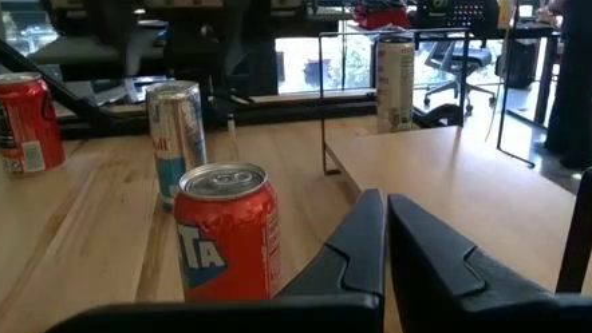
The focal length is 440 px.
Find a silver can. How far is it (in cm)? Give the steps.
Position in the image: (394, 46)
Opposite edges: (377, 84), (413, 84)
Apparent span = 413 - 377 = 36 px
Real span ~ 5.4 cm
Depth = focal length * real span / apparent span = 440 * 5.4 / 36 = 66.0 cm
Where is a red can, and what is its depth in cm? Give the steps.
Position in the image: (19, 106)
Opposite edges: (12, 74), (36, 170)
Apparent span = sqrt((36 - 12)**2 + (170 - 74)**2) = 99 px
Real span ~ 11.9 cm
Depth = focal length * real span / apparent span = 440 * 11.9 / 99 = 52.9 cm
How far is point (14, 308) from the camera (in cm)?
33.2
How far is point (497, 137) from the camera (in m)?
3.120
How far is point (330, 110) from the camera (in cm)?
79.9
